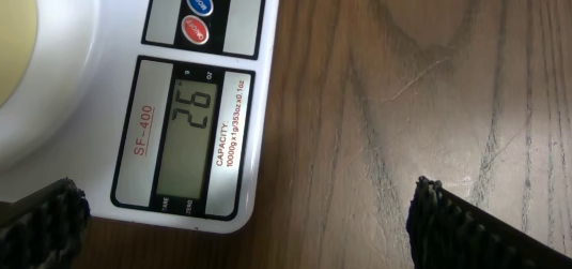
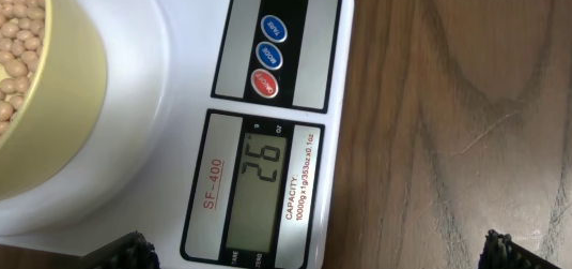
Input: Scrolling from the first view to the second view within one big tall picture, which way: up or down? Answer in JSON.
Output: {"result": "up"}
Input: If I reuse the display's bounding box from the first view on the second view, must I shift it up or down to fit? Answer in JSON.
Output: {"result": "down"}
